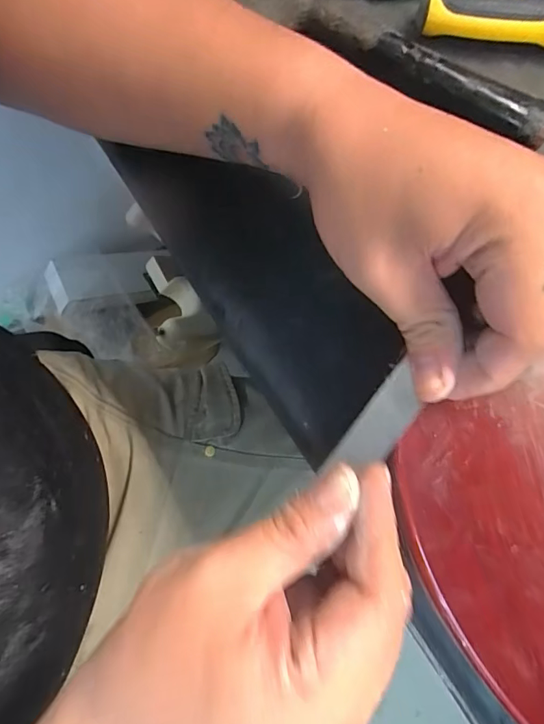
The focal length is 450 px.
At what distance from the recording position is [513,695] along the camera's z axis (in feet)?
0.571

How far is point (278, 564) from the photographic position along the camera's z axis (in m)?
0.175

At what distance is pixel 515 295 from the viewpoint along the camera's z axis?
148 mm

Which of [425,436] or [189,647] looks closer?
[189,647]

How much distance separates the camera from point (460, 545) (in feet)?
0.607

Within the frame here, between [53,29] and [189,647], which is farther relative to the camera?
[53,29]

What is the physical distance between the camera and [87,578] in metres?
0.317

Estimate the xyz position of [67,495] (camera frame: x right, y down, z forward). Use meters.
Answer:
(-0.131, 0.084, 0.296)

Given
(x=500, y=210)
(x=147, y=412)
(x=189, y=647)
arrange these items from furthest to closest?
1. (x=147, y=412)
2. (x=189, y=647)
3. (x=500, y=210)

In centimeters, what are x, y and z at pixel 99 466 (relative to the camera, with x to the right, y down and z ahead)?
(-13.3, 7.9, 35.3)

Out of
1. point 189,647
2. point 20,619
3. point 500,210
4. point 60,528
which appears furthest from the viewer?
point 60,528

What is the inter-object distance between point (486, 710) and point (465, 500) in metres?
0.120

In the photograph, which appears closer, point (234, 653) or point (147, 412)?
point (234, 653)

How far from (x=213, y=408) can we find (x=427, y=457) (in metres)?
0.260

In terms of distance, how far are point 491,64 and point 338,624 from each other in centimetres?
33.4

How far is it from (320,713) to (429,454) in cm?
9.7

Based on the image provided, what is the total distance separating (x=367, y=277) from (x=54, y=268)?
769 millimetres

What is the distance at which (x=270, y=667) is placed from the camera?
0.153 metres

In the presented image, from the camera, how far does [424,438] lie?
0.192 m

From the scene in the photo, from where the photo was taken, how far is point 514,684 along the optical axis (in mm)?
174

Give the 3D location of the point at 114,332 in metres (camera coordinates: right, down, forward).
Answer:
(-0.285, -0.056, 0.805)

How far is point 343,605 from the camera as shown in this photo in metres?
0.160
